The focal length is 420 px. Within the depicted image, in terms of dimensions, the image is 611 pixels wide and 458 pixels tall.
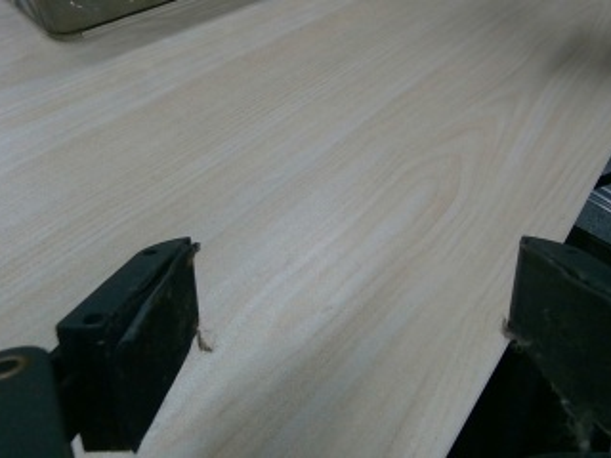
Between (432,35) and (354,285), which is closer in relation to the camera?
(354,285)

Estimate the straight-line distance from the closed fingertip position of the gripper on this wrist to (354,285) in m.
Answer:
0.047

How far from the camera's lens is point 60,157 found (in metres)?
0.176

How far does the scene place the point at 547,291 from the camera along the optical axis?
0.266 feet

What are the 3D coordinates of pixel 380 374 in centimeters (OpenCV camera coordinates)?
(2.6, 4.9, 13.9)

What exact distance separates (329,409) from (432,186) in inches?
4.43

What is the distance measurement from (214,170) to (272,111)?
1.93 inches

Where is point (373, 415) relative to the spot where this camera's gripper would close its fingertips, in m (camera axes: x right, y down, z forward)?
(0.007, 0.052, 0.018)

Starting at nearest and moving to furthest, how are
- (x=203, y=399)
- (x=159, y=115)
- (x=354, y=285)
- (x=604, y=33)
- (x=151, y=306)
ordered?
(x=151, y=306)
(x=203, y=399)
(x=354, y=285)
(x=159, y=115)
(x=604, y=33)

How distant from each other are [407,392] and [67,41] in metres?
0.236

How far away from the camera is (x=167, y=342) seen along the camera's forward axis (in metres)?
0.080

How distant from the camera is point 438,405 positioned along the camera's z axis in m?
0.135

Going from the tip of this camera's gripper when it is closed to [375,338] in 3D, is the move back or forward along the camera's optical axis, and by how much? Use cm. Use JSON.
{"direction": "forward", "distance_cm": 3.3}

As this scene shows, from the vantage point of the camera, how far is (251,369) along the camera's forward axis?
135mm

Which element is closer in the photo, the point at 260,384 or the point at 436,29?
the point at 260,384

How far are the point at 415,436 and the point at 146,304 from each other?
0.099 m

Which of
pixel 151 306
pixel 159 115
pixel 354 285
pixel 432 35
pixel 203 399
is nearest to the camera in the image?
pixel 151 306

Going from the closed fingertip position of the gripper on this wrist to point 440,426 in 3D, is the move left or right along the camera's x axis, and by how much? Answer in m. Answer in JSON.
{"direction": "right", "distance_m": 0.029}

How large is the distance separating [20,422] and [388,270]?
13.2 cm

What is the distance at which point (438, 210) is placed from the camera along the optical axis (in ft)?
0.606

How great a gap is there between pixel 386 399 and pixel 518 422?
0.148ft

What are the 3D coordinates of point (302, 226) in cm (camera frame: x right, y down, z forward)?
(-0.1, -0.1, 17.1)

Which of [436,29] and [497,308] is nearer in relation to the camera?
[497,308]

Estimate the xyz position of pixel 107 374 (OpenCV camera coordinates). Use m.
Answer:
(-0.029, 0.022, 0.063)

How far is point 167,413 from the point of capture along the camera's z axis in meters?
0.125

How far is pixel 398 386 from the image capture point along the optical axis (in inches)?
5.41

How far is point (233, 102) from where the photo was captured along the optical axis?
0.688ft
